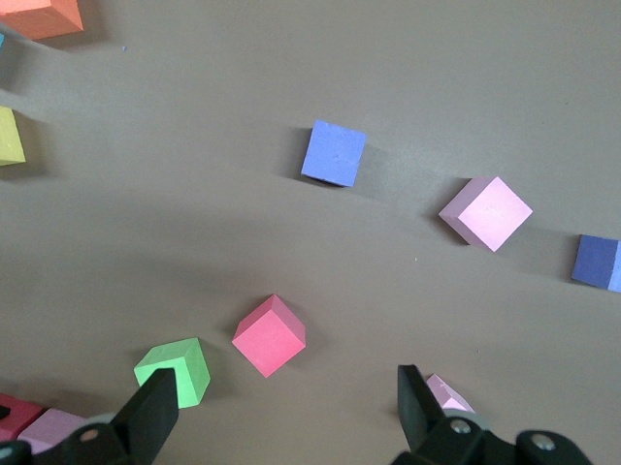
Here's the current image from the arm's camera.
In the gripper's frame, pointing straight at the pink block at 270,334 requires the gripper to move down.
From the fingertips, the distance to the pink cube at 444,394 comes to 36.0 centimetres.
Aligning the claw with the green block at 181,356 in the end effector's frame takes 13.6 centimetres to the left and 11.0 centimetres down.
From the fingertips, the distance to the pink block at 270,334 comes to 26.6 centimetres.
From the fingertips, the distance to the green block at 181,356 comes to 30.8 centimetres.
